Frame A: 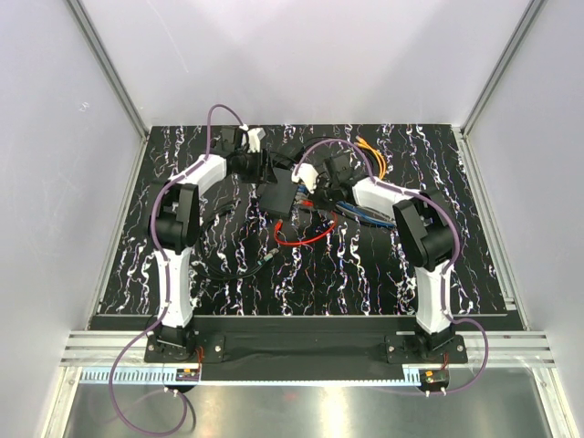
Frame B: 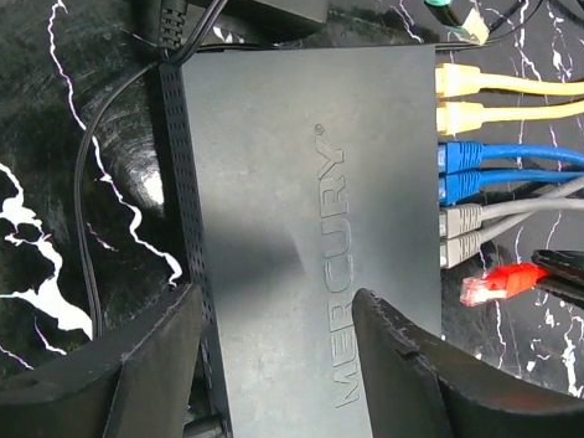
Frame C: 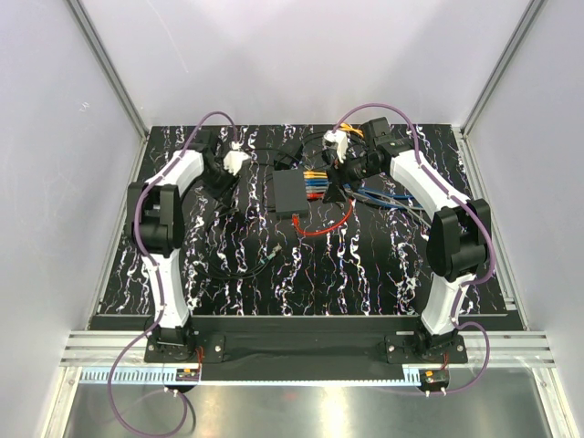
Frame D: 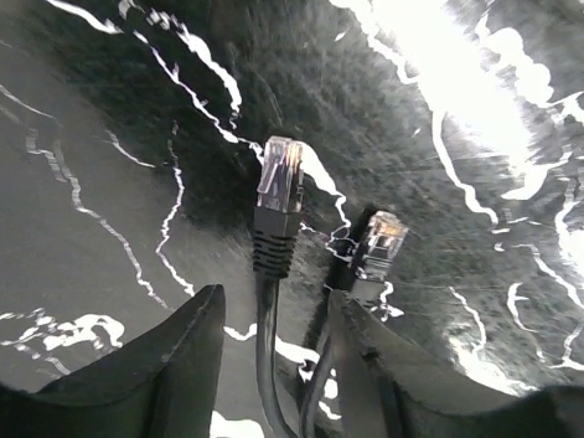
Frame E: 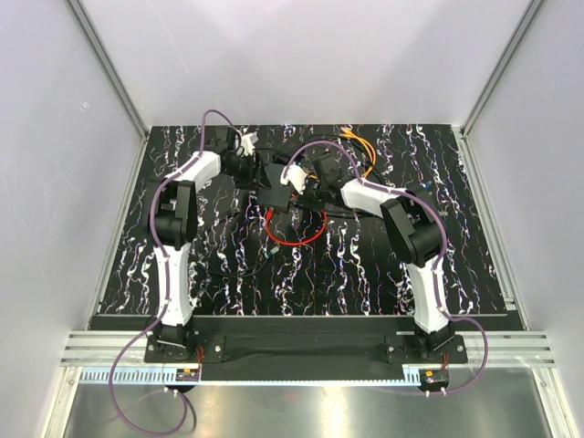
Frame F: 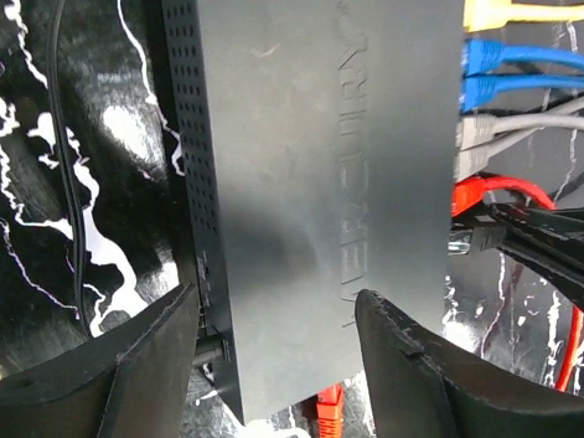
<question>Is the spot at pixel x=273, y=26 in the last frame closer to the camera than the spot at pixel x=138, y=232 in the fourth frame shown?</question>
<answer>yep</answer>
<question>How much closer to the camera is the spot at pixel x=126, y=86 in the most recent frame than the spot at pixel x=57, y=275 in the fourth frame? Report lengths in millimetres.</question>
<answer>32 mm</answer>
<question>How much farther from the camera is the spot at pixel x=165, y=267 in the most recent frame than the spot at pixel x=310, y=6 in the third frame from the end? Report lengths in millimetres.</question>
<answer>22 mm</answer>
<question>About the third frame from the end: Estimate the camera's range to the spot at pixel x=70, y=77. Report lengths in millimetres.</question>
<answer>around 142 mm</answer>
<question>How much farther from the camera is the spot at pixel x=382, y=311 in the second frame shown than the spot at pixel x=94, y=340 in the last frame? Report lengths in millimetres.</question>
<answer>23 mm</answer>
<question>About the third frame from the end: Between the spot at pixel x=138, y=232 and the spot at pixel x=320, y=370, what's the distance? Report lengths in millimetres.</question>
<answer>around 90 mm</answer>
